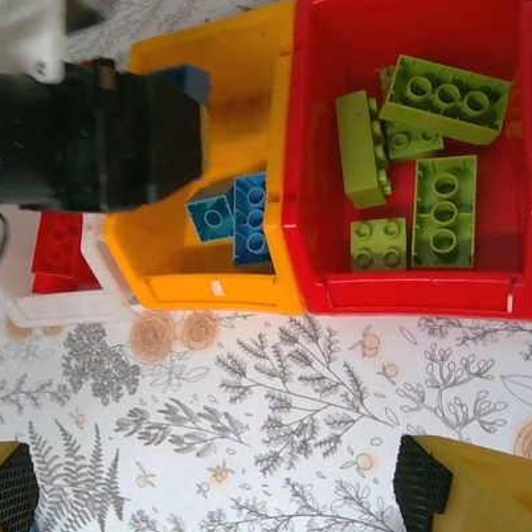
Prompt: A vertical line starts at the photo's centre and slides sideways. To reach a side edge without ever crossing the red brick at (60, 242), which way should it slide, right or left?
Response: right

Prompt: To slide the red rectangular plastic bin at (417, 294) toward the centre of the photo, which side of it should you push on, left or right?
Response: right

